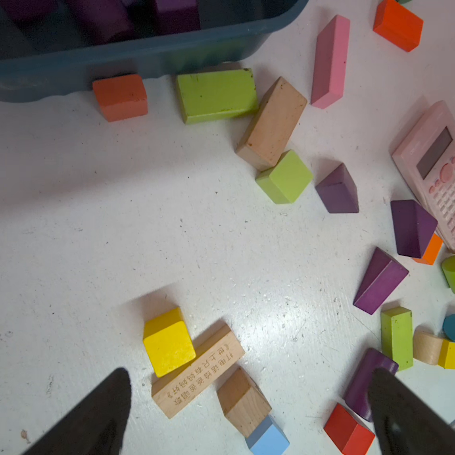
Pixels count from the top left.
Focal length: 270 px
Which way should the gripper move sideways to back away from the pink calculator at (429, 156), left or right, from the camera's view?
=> left
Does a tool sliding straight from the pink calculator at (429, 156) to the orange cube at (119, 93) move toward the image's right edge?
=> no
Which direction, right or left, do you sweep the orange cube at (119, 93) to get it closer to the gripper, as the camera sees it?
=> right
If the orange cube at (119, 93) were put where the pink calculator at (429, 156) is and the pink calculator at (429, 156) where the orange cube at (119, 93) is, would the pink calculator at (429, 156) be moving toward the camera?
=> yes
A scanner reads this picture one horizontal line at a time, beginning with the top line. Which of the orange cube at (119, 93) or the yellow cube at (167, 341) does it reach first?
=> the orange cube
